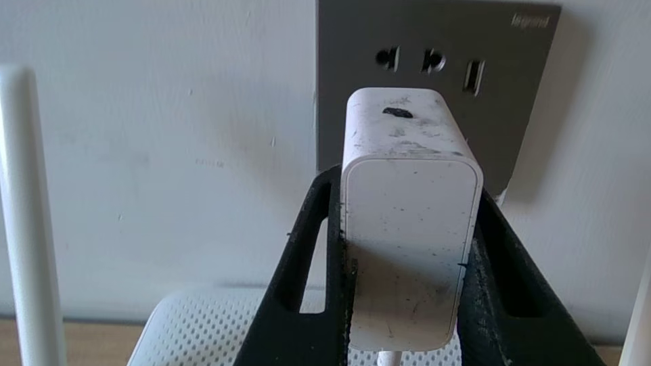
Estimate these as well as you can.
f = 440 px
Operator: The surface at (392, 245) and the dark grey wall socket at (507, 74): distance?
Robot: about 0.120 meters
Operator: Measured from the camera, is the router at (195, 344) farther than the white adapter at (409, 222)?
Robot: yes
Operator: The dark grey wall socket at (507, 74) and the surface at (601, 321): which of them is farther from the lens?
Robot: the surface at (601, 321)
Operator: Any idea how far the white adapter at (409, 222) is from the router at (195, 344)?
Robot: about 0.175 meters
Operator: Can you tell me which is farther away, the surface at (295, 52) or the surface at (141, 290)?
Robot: the surface at (141, 290)
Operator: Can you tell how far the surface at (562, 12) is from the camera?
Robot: about 0.175 meters
